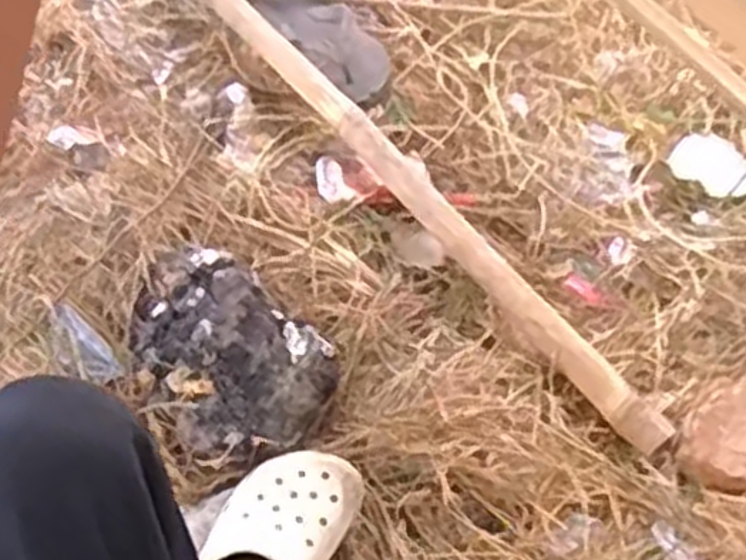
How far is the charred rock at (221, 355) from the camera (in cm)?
97.4
